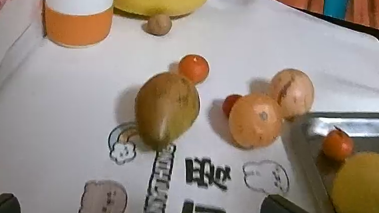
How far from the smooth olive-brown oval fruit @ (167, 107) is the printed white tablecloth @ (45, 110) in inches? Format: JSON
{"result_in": 4.5}

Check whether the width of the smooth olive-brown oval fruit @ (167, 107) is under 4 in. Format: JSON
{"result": true}

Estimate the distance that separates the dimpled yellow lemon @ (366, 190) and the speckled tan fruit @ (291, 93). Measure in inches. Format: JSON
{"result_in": 5.1}

